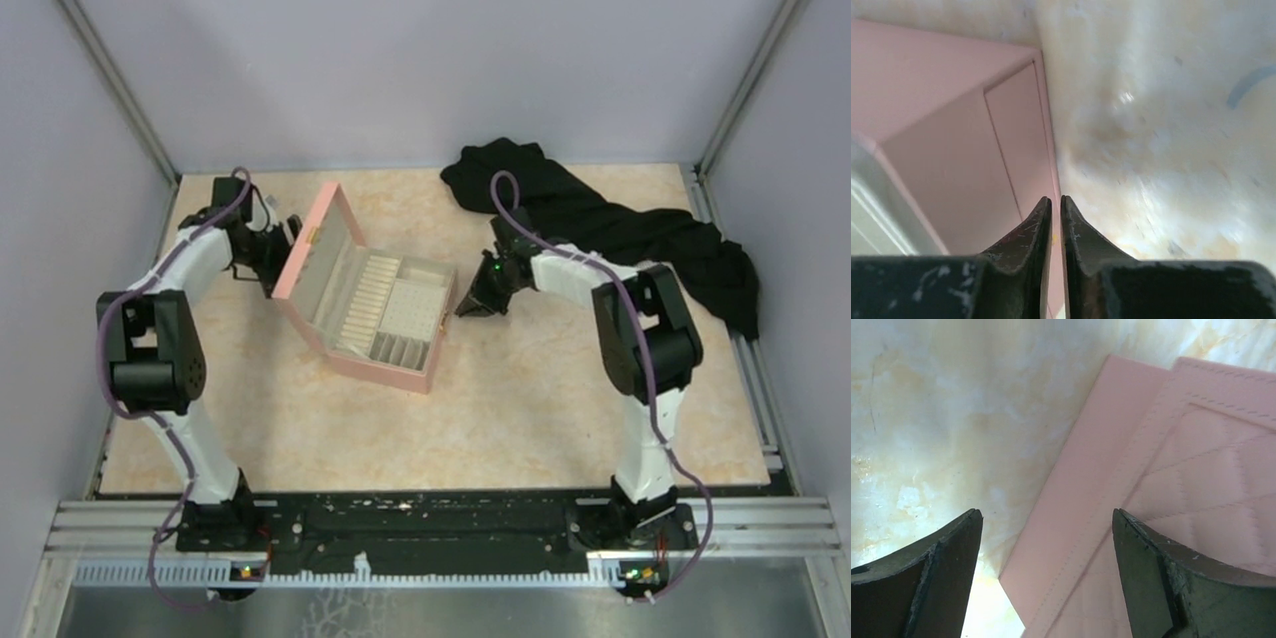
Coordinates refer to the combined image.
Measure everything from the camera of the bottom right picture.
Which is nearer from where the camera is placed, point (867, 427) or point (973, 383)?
point (867, 427)

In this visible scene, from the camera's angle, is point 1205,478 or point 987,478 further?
point 987,478

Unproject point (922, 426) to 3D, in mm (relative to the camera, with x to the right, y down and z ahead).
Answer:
(-84, -31, 165)

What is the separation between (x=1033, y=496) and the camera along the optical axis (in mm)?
249

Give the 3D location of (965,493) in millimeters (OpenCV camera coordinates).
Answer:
(-72, 10, 205)

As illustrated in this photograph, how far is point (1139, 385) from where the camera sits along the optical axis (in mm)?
192

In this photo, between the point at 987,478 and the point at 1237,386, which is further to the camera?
the point at 987,478

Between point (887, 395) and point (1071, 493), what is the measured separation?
137mm

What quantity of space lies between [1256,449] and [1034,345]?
0.135 meters

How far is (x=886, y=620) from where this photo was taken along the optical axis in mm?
60

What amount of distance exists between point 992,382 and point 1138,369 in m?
0.097

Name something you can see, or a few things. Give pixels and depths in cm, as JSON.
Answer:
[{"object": "pink box", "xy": [1225, 472], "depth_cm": 12.5}]

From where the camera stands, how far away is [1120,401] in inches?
7.94

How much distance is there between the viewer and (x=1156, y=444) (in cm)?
15.4

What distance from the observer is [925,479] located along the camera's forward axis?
18.2 cm

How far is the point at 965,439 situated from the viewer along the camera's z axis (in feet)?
0.607

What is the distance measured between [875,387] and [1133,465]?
14.3 centimetres

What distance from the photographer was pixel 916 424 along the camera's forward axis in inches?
6.38
